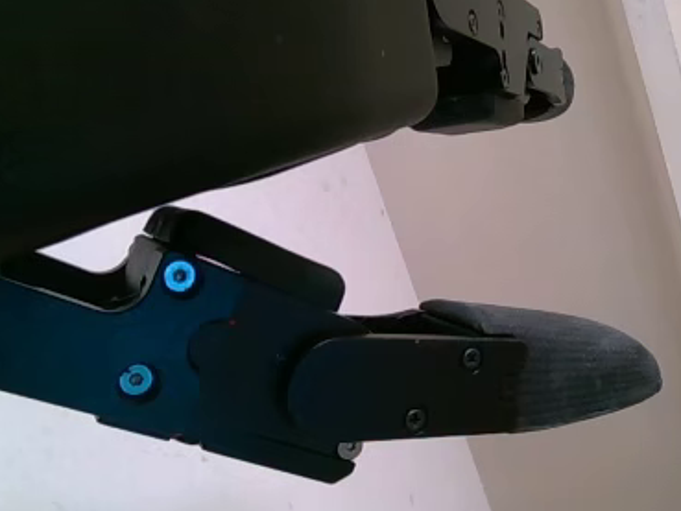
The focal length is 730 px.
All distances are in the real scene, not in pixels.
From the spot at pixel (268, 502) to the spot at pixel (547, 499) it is 30.8 centimeters.
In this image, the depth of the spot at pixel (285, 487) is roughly 31.7 centimeters.
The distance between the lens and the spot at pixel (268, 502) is 30.4 centimeters.
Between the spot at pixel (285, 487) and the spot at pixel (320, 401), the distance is 24.9 centimeters.
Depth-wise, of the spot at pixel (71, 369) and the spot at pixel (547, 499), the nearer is the spot at pixel (71, 369).
